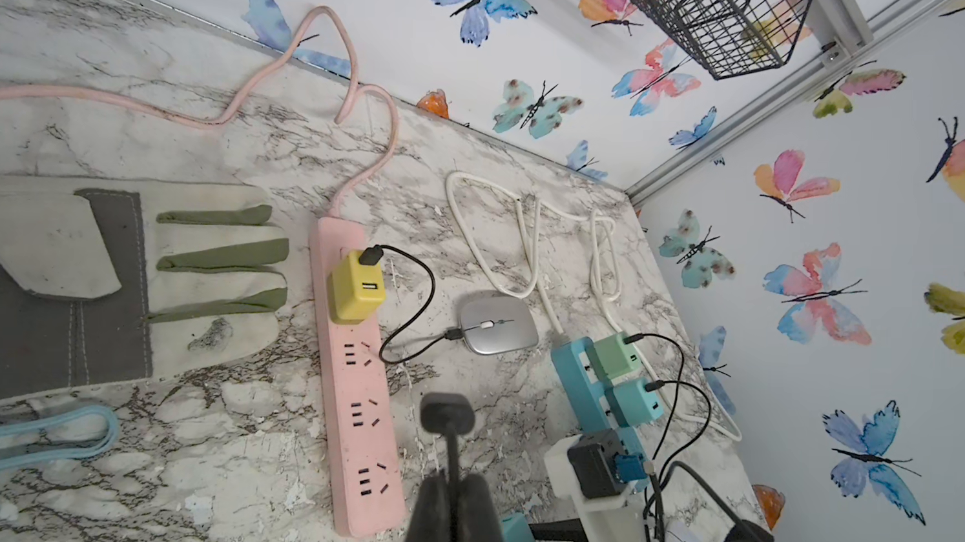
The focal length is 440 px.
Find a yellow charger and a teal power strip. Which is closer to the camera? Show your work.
Yellow charger: at (356, 287), depth: about 30.9 cm
Teal power strip: at (571, 375), depth: about 49.9 cm
Comparison: 30.9 < 49.9
Closer: yellow charger
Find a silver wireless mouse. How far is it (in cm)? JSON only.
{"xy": [495, 324], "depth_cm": 45.6}
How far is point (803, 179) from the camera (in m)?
0.72
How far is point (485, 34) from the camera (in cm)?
54.5
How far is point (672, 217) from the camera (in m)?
0.89
